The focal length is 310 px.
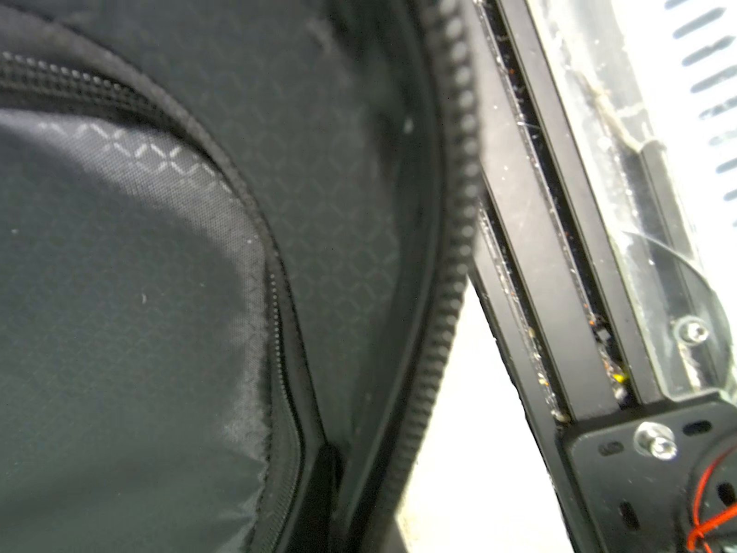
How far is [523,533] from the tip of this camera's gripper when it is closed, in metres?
0.144

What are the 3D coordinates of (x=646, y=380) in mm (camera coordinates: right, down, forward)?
(128, 45, 155)

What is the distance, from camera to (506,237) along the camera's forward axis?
15.1cm

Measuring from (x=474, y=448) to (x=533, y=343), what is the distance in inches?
2.43

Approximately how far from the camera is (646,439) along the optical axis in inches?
5.91

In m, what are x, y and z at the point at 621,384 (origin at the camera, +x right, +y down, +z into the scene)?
(0.119, 0.048, 0.157)

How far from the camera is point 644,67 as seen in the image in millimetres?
134

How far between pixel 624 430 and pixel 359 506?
14.6 cm

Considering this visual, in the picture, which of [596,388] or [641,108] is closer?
[641,108]

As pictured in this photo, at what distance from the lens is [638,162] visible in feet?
0.458

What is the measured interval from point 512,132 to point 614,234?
0.061m

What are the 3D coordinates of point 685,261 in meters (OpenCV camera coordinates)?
(0.134, -0.006, 0.144)

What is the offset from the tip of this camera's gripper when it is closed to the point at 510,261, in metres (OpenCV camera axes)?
(0.076, -0.058, 0.062)

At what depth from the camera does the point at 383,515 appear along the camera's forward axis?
0.216 ft

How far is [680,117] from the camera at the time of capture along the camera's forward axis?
0.135 metres

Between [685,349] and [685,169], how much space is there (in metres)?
0.072

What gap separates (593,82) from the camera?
0.137m

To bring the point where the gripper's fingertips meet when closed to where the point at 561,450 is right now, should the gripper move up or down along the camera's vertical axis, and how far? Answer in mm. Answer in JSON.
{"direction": "down", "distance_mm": 30}

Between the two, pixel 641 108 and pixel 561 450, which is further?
pixel 561 450

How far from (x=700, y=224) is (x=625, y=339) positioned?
0.053m

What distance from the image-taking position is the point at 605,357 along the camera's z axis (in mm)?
156

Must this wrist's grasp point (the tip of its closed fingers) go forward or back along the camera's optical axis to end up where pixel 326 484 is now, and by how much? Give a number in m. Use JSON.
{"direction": "back", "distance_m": 0.020}

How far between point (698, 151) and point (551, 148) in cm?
5.3

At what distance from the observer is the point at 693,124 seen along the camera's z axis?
0.135 metres
